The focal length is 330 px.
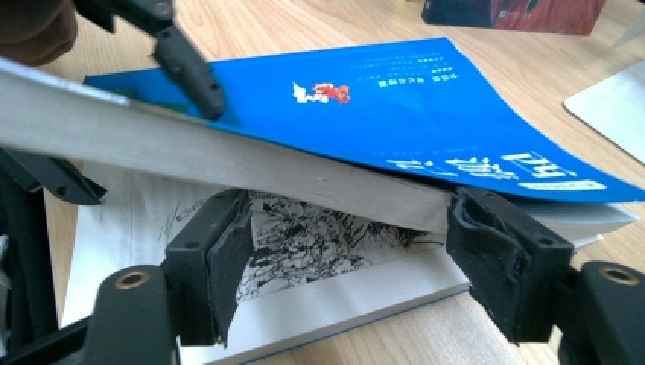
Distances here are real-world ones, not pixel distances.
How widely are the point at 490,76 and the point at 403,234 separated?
0.581ft

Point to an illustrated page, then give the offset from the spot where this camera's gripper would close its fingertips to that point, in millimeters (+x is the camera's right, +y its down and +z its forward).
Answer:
(320, 234), offset (-10, 21, 63)

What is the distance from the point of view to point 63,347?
58mm

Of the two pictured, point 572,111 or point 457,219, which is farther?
point 572,111

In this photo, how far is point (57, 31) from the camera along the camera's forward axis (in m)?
0.151

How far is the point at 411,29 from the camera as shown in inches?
12.05

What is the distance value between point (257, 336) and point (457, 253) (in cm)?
9.8

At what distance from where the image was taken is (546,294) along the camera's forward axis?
0.222 feet

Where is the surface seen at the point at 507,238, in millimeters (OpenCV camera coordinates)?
(41, 12, 72)

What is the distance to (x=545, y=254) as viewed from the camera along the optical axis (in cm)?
6.5

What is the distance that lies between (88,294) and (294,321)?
94 mm

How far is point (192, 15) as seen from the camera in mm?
291

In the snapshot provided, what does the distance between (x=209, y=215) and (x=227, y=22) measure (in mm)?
264

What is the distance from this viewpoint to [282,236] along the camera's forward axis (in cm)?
17.3

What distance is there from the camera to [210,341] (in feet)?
0.225

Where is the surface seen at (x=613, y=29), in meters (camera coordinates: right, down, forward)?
(0.299, -0.157, 0.337)

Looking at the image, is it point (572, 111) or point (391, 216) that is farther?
point (572, 111)

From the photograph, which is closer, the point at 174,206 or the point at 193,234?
the point at 193,234

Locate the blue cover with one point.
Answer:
[396,107]
